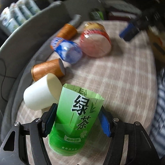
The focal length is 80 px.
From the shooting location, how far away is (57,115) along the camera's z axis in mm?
88

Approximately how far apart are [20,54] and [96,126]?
14.05 inches

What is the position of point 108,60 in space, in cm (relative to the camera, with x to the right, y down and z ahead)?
(7.1, -6.1, 20.2)

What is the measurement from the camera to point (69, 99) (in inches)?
3.23

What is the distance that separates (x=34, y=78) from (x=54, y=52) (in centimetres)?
17.1

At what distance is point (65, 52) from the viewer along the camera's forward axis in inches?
7.48

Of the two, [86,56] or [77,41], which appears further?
[77,41]

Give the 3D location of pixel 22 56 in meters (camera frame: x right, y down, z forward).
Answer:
(-0.244, -0.110, 0.235)

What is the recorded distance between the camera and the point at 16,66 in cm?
22.8

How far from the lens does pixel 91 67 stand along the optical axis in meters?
0.211

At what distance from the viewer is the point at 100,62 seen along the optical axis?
20.7 centimetres

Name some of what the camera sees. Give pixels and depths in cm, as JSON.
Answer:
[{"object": "green cut-bottle cup", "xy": [77, 119], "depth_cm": 7.7}]

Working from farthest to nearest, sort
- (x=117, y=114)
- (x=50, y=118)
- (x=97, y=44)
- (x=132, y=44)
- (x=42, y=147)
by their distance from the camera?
1. (x=132, y=44)
2. (x=97, y=44)
3. (x=117, y=114)
4. (x=50, y=118)
5. (x=42, y=147)

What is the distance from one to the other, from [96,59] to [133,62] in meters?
0.108

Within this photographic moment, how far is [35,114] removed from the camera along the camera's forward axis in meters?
0.197

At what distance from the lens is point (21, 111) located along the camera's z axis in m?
0.218

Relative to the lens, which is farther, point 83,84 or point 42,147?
point 83,84

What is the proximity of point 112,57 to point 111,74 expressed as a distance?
0.056 metres
